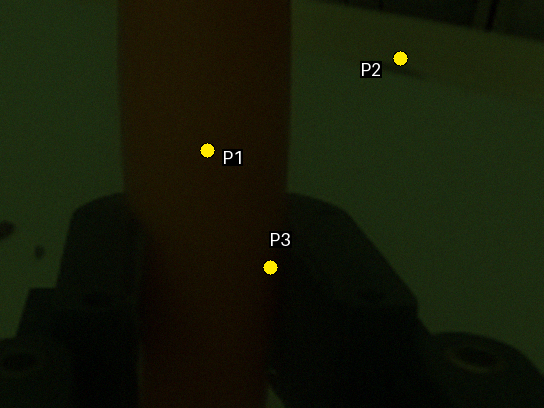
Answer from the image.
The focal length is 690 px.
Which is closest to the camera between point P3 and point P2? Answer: Point P3.
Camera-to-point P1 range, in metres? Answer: 0.082 m.
